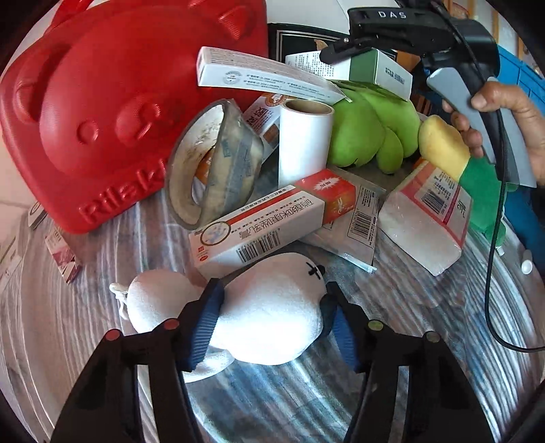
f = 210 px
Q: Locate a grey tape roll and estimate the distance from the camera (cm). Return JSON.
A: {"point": [217, 160], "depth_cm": 15.3}
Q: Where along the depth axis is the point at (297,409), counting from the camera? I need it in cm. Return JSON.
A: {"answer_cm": 9.9}
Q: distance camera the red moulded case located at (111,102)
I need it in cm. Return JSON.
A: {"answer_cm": 9.8}
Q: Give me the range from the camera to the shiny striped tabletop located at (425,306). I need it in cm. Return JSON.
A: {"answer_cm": 13.9}
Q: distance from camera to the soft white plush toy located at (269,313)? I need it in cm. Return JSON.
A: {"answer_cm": 10.2}
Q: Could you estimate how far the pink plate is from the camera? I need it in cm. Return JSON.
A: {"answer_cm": null}
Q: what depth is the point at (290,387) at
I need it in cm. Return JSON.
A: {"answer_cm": 10.9}
